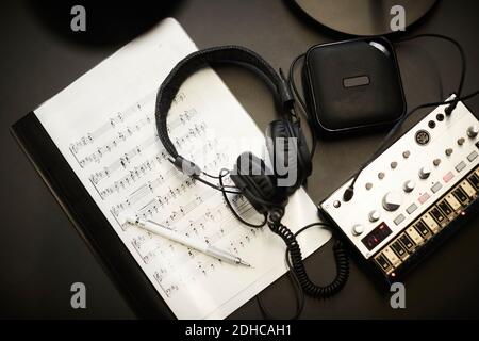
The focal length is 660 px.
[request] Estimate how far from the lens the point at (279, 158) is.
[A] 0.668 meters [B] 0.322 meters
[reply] A
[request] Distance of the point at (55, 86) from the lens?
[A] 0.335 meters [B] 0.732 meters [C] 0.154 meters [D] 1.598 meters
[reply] B
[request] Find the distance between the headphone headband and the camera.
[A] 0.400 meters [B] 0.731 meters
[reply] B
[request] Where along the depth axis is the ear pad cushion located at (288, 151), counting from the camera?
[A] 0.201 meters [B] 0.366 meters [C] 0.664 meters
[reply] C
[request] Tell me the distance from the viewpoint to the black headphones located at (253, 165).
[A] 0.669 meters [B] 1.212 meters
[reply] A
